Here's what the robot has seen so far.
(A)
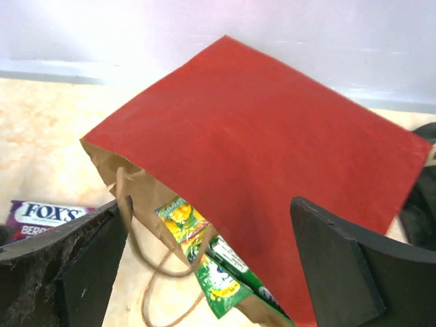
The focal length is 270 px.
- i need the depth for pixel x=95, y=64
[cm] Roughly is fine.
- about 52 centimeters
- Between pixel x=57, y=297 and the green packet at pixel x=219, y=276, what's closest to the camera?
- pixel x=57, y=297
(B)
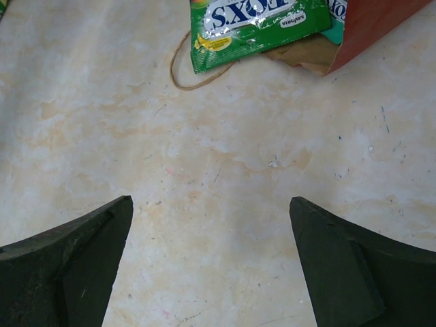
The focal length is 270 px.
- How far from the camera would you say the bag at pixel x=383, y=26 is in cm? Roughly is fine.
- about 18 centimeters
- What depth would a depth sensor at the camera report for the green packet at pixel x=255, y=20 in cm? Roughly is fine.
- about 26 centimeters
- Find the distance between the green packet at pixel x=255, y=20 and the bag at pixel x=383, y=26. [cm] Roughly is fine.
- about 12 centimeters
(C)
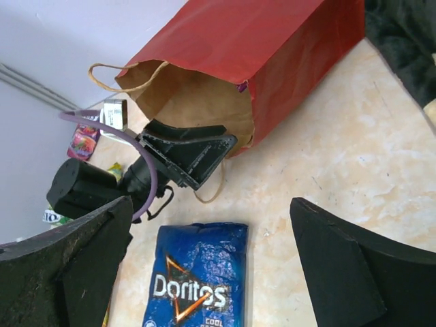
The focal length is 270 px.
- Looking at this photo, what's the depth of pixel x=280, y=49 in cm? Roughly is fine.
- about 28 centimeters
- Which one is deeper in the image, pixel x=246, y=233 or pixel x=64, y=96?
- pixel x=64, y=96
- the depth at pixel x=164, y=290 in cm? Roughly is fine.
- about 41 centimeters
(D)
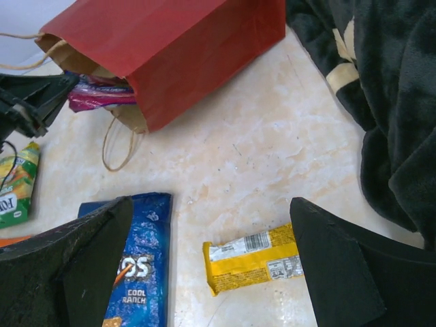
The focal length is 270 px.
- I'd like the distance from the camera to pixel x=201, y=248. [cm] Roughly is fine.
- about 36 centimeters
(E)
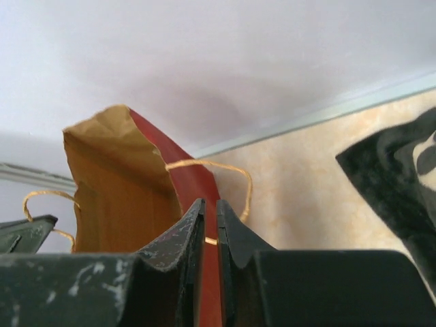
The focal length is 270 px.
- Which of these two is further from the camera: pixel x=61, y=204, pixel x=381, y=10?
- pixel x=61, y=204
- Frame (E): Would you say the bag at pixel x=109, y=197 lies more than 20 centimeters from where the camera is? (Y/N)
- Y
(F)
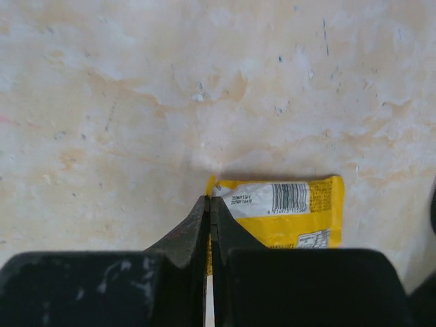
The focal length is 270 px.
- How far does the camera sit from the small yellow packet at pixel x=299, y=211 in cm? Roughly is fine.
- about 19 centimeters
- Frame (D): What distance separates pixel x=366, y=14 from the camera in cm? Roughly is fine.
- about 23 centimeters
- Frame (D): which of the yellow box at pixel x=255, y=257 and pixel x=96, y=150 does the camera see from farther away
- pixel x=96, y=150
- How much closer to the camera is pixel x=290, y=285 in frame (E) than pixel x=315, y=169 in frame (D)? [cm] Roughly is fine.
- 30 centimeters
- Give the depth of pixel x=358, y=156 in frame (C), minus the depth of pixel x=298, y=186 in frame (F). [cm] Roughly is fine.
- 16 centimeters
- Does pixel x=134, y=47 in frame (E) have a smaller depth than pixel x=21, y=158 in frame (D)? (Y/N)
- Y
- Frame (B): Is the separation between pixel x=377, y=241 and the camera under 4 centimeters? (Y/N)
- N
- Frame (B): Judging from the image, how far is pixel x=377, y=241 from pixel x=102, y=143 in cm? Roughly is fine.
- about 32 centimeters
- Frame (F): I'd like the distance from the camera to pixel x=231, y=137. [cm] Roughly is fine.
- about 18 centimeters
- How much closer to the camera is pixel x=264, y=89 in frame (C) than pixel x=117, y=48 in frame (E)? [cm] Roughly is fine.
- 6 centimeters
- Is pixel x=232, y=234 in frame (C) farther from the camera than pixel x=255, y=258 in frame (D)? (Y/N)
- Y
